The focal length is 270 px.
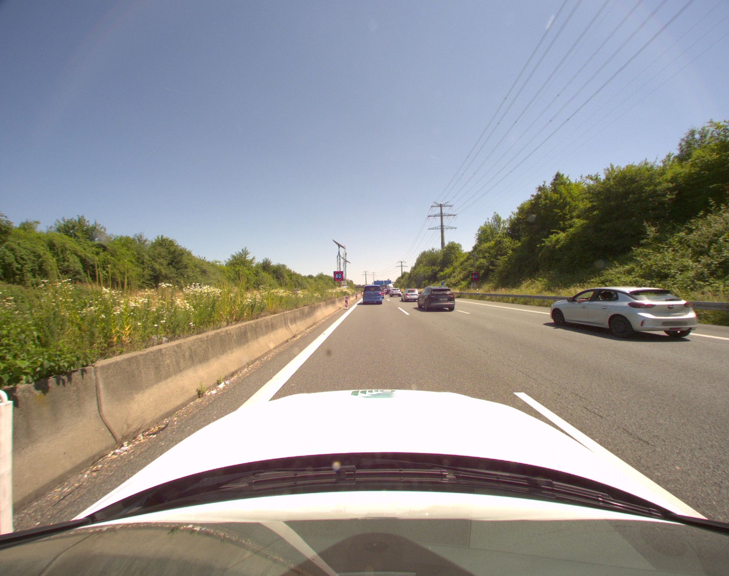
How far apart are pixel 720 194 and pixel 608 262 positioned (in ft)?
23.5

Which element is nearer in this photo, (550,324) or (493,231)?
(550,324)

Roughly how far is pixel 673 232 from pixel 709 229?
11.4 ft

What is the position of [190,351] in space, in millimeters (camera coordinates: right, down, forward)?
(-2655, 954, 4049)

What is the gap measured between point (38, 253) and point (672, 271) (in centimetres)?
4356

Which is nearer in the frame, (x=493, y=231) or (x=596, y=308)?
(x=596, y=308)

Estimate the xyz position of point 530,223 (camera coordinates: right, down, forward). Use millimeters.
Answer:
(19738, -7569, 33453)

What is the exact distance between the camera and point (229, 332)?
516 cm

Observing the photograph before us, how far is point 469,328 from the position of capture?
10045 millimetres

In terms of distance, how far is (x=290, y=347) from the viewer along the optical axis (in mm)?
7157

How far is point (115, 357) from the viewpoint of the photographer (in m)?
2.98

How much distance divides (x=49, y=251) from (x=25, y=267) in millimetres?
4114

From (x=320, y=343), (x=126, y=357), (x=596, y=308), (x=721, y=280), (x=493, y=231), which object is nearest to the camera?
(x=126, y=357)

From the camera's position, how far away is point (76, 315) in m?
3.19

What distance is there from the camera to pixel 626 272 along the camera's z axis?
1879 centimetres

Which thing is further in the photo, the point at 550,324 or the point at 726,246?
the point at 726,246

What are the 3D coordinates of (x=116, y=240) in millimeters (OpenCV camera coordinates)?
(-29577, -5219, 31799)

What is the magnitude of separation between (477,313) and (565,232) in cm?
2194

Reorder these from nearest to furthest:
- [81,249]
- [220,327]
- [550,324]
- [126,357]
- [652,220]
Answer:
[126,357]
[220,327]
[550,324]
[652,220]
[81,249]

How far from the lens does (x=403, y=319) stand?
1356 cm

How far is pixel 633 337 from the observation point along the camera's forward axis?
24.2 feet

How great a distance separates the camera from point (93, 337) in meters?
3.41

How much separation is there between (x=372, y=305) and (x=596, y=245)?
2000cm
